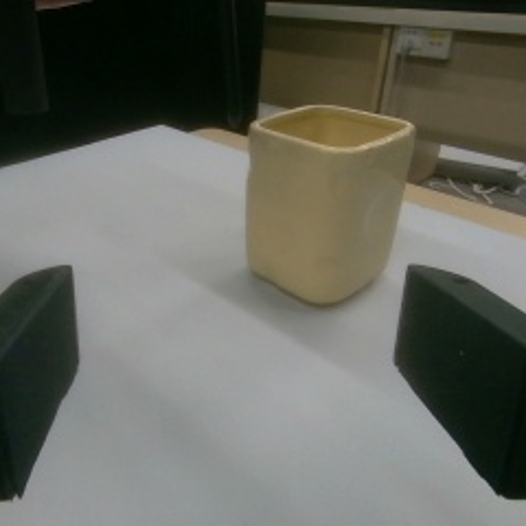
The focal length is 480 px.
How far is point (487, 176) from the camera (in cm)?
202.6
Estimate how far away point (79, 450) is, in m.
0.235
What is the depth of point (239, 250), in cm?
39.0
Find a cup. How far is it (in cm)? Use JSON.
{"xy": [329, 150], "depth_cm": 26.2}
